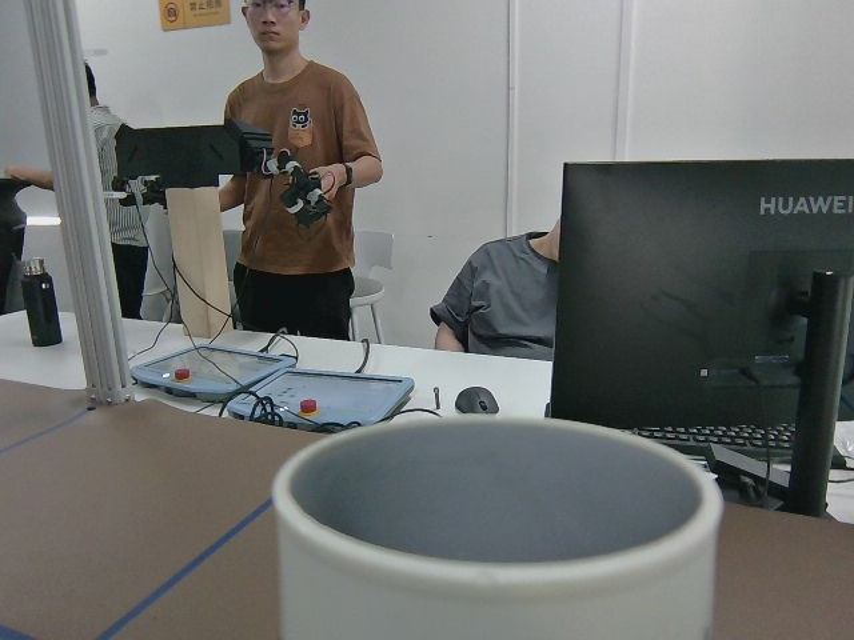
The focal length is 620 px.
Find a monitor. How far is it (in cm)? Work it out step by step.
Location: (693, 307)
Endpoints: (702, 162), (702, 426)
Size in pixels = 426 - 162 = 264 px
Actual size: about 31.4 cm
Depth = focal length * actual size / size in pixels = 620 * 31.4 / 264 = 73.7 cm
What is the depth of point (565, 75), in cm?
238.7
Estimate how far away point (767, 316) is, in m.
0.71
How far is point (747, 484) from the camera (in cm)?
76.5
